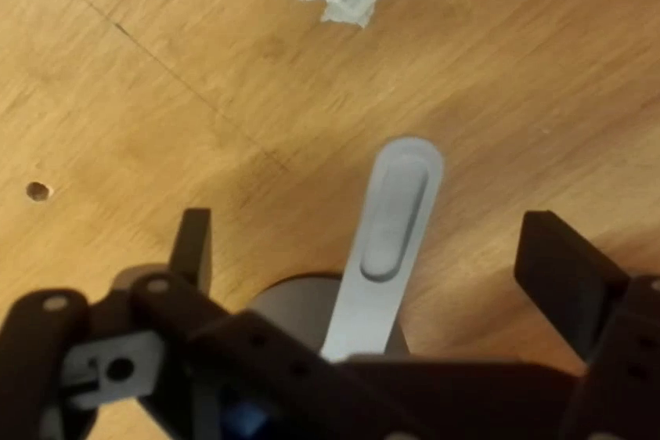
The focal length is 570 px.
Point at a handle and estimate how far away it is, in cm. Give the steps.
Pixel: (388, 229)
Edge pixels: (352, 242), (415, 261)
Size in pixels = sqrt((415 - 352)^2 + (261 - 242)^2) = 66 px
Real size ≈ 1.9 cm
Distance from the camera = focal length * real size / size in pixels = 570 * 1.9 / 66 = 16.4 cm
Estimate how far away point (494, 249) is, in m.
0.23
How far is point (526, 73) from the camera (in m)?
0.20
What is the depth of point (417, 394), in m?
0.09
